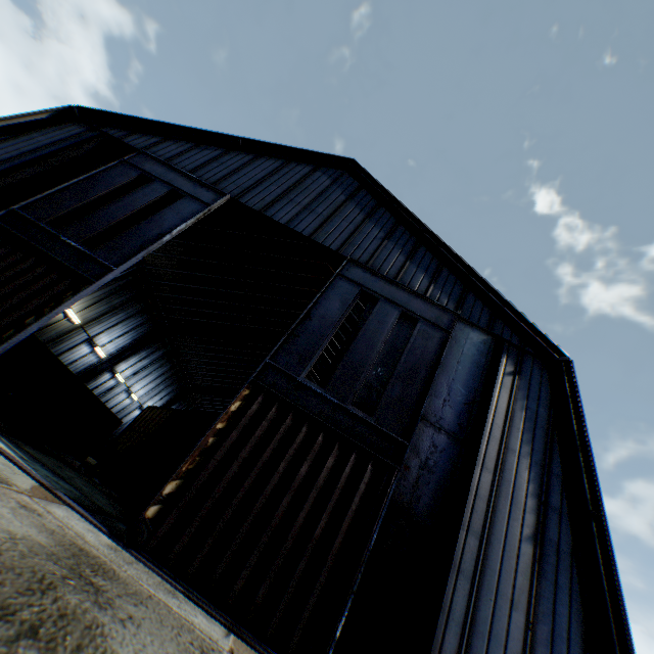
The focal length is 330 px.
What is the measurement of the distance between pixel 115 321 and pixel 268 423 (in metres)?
21.8

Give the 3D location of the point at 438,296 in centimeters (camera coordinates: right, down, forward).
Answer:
(427, -115, 1248)

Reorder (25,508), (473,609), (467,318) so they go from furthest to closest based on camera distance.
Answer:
(467,318) → (473,609) → (25,508)

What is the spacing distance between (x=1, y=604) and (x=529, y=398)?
1211 centimetres

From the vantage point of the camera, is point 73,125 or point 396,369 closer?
point 396,369

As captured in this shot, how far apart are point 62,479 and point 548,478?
44.2 ft

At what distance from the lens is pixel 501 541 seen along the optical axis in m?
7.98

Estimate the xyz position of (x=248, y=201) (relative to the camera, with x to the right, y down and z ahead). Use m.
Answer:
(-3.29, -5.26, 13.75)

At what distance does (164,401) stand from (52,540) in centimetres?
3670

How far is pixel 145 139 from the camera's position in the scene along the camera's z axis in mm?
15023

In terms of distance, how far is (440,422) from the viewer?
9.48 m

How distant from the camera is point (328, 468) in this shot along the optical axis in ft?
26.6

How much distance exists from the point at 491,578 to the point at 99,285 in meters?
13.1

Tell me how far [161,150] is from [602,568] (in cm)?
2088

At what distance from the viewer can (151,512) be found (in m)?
6.98

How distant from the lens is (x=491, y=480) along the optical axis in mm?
8781

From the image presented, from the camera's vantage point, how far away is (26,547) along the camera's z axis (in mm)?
3541

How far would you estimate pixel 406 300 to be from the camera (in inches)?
465

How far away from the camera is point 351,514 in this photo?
7.60 m

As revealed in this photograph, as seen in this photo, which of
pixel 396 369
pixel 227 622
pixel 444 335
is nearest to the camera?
pixel 227 622

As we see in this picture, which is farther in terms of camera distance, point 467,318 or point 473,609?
point 467,318

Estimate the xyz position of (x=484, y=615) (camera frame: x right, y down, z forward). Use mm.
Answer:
(3417, 6249, 7078)

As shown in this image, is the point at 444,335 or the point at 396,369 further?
the point at 444,335
